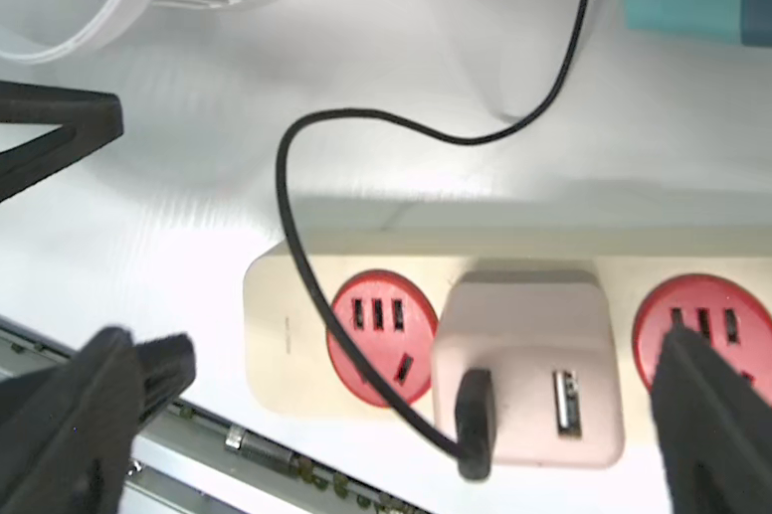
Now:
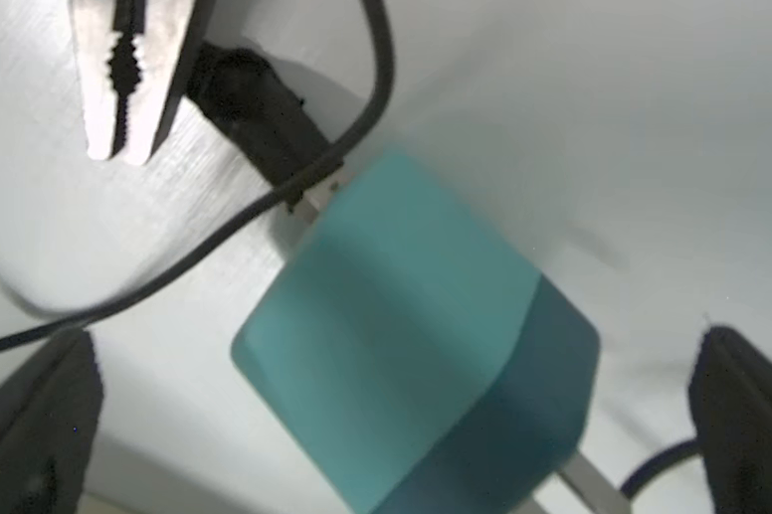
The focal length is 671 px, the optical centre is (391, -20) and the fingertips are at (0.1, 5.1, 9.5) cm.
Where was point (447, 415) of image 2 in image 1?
out of view
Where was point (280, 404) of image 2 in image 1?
[660, 23]
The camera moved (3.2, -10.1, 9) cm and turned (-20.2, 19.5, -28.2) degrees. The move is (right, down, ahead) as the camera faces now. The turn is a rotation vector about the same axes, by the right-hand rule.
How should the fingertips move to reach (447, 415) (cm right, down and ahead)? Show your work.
In image 1: out of view, so can't triangulate
Depth ≈ 9.6 cm
Right of the camera ≈ 0.8 cm
Down from the camera ≈ 5.8 cm
Offset = (right, down, depth) − fingertips = (0.8, 5.8, 9.6) − (0.1, 5.1, 9.5) = (0.7, 0.7, 0.1) cm
Between the fingers? yes
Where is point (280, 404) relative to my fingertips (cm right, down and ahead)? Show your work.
In image 1: (660, 23)
Lens distortion: small
Corrected for the turn = (660, 23) rotated by (20.2, -19.5, 28.2) degrees = (435, -143)
Parallax in y = -143 − 404 = -547 px
Pixels from centre = -143 − (-20) = -123 px
Depth = (focal length × move down − pixels from centre × move ahead) / parallax = (671 × (-10.1) − (-123) × 9) / (-547) = (-6777.1 − (-1107)) / (-547) = -5670.1 / (-547) = 10.4 cm
Right of the camera ≈ -1.7 cm
Down from the camera ≈ 6.1 cm
Offset = (right, down, depth) − fingertips = (-1.7, 6.1, 10.4) − (0.1, 5.1, 9.5) = (-1.8, 1.0, 0.9) cm
Between the fingers? maybe
